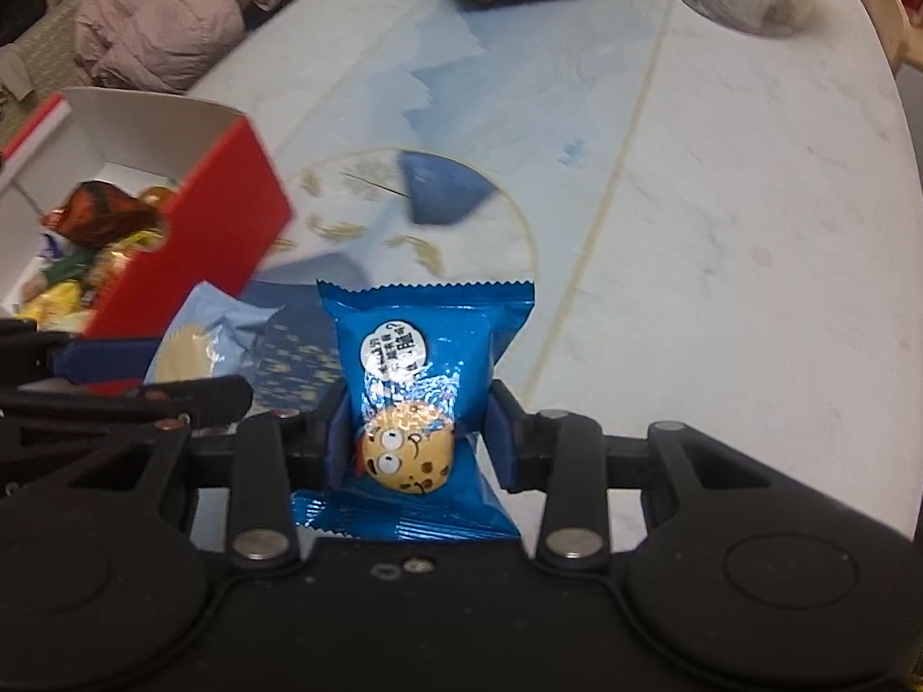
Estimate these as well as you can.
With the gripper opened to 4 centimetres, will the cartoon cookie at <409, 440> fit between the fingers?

yes

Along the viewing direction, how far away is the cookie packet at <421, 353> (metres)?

Around 0.136 metres.

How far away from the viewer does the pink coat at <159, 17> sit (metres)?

It's about 0.891 metres away.

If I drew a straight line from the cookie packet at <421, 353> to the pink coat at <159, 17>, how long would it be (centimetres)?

The distance is about 105.7 centimetres.

